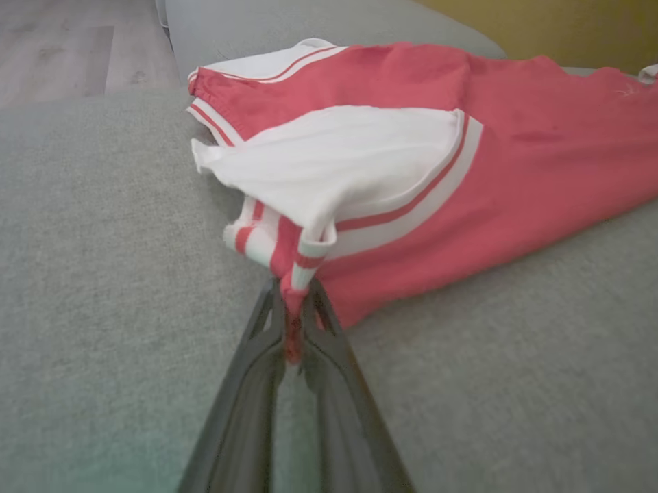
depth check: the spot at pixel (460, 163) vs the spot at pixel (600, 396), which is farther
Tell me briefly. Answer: It's the spot at pixel (460, 163).
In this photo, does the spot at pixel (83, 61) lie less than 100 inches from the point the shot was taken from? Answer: yes
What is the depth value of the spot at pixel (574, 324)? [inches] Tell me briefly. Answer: Approximately 5.5 inches.
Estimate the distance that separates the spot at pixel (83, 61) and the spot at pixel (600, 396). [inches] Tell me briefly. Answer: About 71.2 inches apart.
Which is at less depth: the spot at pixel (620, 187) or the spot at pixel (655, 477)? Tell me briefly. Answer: Should be the spot at pixel (655, 477).
